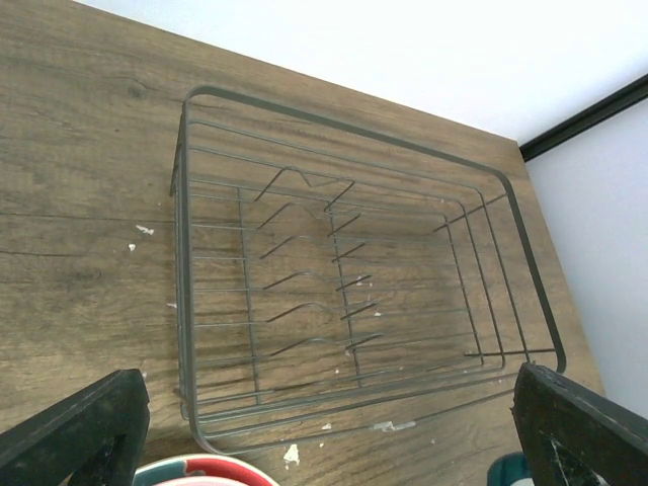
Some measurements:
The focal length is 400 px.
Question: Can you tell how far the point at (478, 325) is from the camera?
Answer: About 0.550 m

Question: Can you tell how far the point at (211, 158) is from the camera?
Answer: About 0.408 m

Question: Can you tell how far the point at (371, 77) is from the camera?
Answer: About 0.560 m

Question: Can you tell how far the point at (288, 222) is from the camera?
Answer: About 0.433 m

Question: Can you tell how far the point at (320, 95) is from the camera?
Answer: About 0.534 m

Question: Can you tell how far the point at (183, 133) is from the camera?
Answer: About 0.279 m

